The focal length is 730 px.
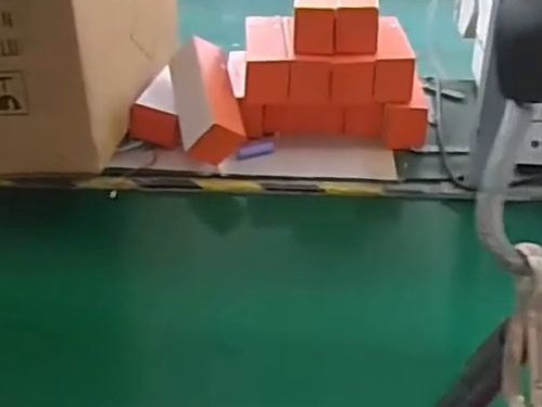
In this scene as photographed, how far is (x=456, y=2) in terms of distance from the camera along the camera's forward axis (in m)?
1.367

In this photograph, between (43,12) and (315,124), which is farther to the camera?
(315,124)

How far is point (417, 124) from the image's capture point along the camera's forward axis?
1.014 m

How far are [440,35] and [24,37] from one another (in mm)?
850

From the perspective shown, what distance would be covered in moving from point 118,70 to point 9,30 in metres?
0.176

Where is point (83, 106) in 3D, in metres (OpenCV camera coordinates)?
(-0.224, -0.117, 0.860)

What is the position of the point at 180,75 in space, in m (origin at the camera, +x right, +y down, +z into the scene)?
(-0.126, -0.181, 1.007)

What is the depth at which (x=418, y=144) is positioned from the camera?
101.7 centimetres

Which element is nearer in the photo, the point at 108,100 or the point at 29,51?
the point at 29,51

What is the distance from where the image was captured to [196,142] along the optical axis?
3.124ft

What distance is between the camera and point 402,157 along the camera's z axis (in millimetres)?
1006

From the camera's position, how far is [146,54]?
3.651 feet

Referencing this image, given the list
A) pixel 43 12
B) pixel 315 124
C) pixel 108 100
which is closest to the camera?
pixel 43 12

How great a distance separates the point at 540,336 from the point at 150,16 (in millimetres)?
1093

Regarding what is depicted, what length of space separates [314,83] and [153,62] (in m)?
0.308

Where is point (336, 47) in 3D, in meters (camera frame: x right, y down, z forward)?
(0.088, -0.215, 0.978)

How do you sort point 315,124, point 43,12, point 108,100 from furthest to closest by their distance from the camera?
1. point 315,124
2. point 108,100
3. point 43,12

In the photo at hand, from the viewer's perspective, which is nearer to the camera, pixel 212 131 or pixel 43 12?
pixel 43 12

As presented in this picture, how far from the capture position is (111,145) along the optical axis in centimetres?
93.5

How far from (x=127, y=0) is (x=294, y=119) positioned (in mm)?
289

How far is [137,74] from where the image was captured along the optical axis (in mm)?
1069

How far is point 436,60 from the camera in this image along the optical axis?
142.1 centimetres

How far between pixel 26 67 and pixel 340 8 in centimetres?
41.0
